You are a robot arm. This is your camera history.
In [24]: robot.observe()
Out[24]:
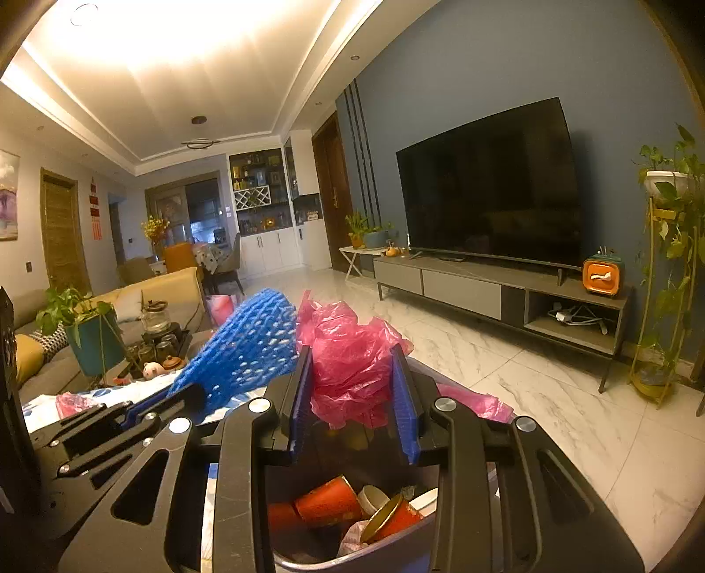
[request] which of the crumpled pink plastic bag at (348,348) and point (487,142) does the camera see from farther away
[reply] Point (487,142) is farther.
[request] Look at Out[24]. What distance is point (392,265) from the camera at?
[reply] It's 2.0 m away.
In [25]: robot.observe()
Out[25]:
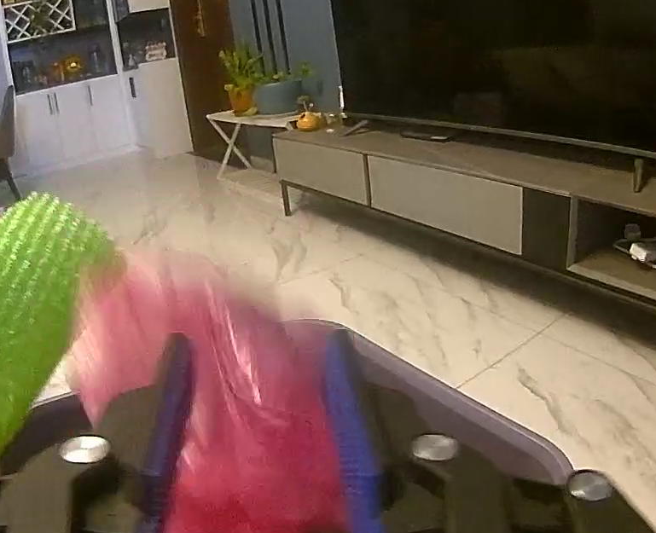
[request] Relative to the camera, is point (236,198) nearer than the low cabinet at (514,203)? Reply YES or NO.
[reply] NO.
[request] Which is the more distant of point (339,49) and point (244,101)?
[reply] Point (244,101) sits farther back.
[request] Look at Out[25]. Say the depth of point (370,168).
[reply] Somewhere near 1.7 m.
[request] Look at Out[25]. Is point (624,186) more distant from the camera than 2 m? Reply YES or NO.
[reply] NO.
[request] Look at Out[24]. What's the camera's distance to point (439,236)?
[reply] Its depth is about 1.8 m.
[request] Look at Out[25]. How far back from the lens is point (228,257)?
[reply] About 2.0 m from the camera.
